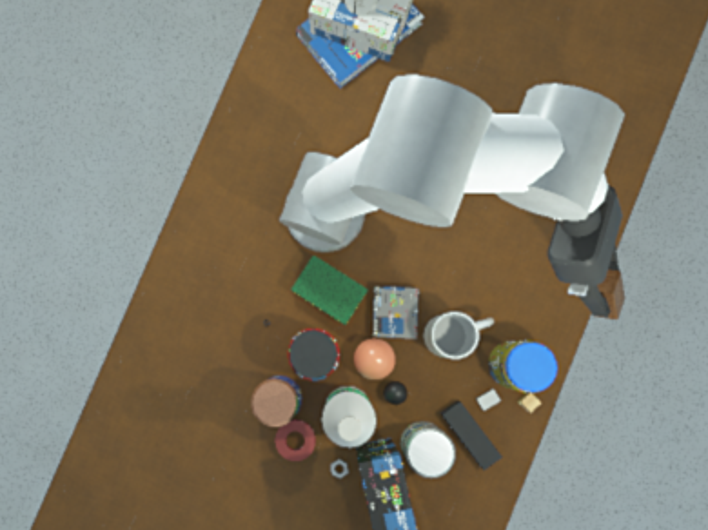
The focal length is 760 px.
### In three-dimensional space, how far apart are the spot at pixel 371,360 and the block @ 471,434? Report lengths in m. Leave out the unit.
0.20

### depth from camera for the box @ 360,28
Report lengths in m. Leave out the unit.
1.23

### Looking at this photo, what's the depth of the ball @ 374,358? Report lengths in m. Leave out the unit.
1.23

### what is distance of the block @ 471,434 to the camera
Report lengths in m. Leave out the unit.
1.25

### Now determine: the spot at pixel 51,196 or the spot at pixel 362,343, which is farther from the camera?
spot at pixel 51,196

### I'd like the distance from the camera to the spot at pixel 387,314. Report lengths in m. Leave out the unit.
1.27

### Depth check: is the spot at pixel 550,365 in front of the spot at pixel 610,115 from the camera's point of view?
no

